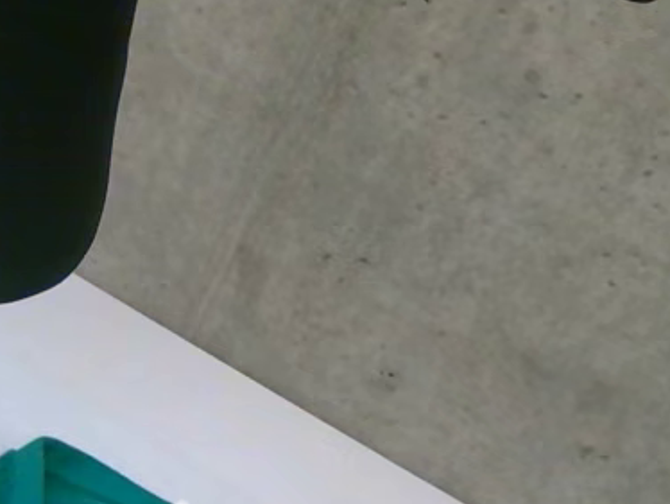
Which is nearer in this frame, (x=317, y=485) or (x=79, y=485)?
(x=79, y=485)

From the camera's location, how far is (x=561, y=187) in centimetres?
64.0

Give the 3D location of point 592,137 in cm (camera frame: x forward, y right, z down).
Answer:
(62.4, 23.7, -10.5)

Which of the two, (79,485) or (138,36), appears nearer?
(79,485)

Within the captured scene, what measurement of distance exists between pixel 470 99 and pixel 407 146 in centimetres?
7.6

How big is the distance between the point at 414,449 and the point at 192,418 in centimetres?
22.0

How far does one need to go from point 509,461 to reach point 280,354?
0.25 meters

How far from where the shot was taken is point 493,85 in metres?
0.65

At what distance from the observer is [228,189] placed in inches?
29.32

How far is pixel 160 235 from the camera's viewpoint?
0.78 metres

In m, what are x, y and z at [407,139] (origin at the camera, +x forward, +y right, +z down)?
(0.679, 0.071, -0.110)

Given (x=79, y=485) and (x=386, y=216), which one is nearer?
(x=79, y=485)

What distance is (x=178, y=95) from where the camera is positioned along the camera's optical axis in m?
0.75

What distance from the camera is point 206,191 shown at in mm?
752

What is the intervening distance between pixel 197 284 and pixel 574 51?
1.469 ft

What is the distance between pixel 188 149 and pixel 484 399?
15.48 inches

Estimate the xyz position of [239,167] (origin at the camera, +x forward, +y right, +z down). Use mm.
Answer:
(738, -97, -87)

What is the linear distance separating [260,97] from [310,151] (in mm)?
76

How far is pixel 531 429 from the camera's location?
26.73 inches

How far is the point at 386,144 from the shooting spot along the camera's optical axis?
0.69 metres

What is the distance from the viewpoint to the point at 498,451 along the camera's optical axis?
69.2 cm
